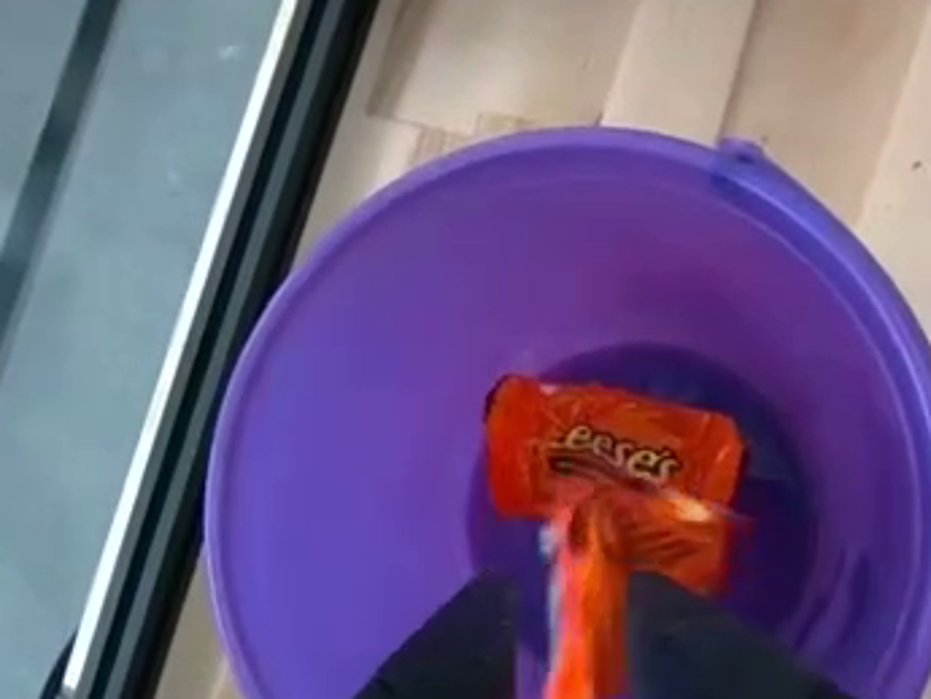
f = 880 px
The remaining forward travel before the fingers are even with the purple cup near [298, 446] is 0.096 meters.
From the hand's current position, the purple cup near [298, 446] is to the left.
